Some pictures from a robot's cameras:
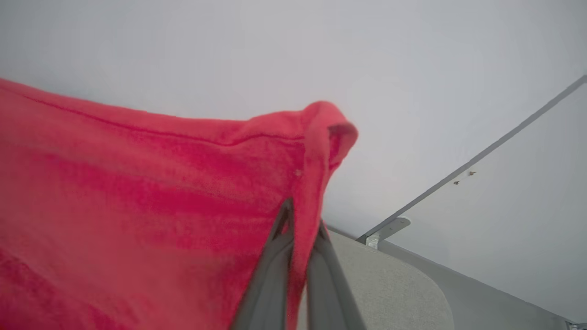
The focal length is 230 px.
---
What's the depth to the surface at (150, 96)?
454mm.

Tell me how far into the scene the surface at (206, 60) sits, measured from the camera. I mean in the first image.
364mm.

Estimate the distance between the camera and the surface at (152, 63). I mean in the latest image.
390mm.

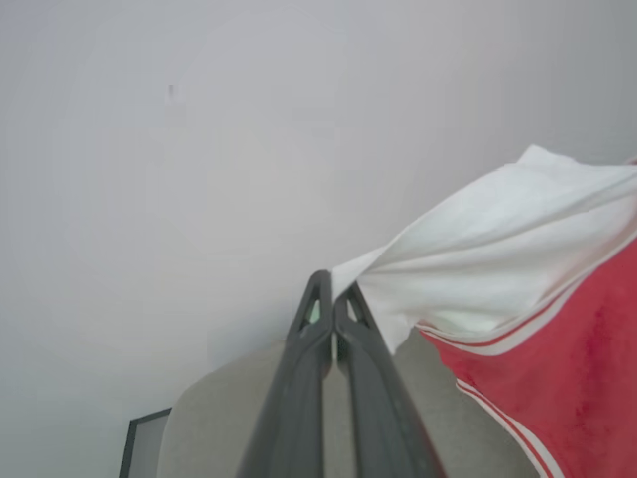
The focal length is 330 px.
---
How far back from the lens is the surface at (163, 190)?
413mm.

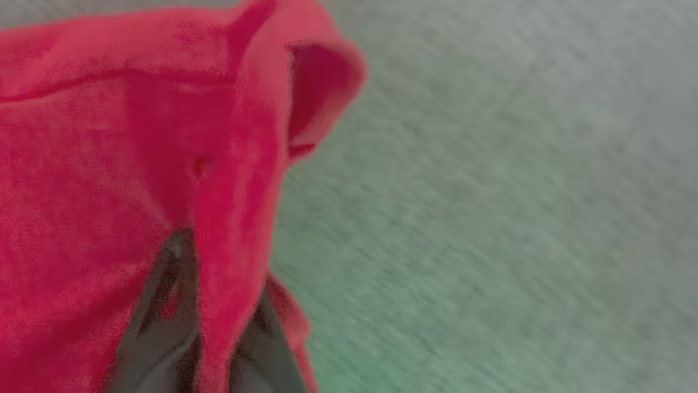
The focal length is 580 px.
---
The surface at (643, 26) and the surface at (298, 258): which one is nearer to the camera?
The surface at (298, 258).

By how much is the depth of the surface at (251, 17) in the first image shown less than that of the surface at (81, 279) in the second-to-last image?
174mm.

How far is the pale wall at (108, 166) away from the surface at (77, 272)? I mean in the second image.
178mm.

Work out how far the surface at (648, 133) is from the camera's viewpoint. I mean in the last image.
129mm.

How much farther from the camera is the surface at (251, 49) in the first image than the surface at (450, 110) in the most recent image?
222mm.

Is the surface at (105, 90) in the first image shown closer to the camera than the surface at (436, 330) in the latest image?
No.

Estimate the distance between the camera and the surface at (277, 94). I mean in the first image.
384mm.

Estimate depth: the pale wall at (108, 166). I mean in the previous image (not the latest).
385mm.

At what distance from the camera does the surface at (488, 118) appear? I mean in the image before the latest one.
396mm.

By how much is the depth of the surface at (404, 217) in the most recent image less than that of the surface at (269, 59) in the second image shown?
218mm.

